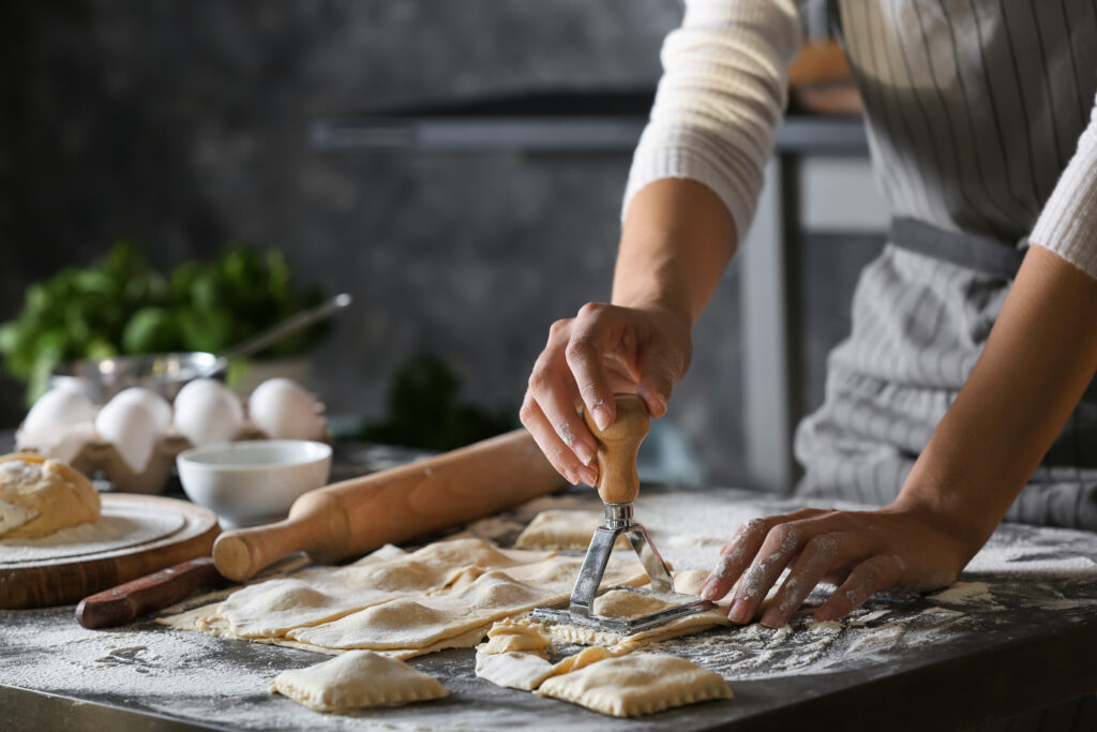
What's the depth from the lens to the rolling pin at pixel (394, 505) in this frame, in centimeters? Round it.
137 cm
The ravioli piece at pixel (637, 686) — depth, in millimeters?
1062 mm
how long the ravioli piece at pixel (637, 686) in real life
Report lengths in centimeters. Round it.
10 cm
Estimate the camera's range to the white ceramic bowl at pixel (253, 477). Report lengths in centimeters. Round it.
139 cm
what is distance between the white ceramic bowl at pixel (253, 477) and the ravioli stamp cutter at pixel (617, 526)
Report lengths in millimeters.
313 mm
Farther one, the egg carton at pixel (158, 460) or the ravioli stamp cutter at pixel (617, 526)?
the egg carton
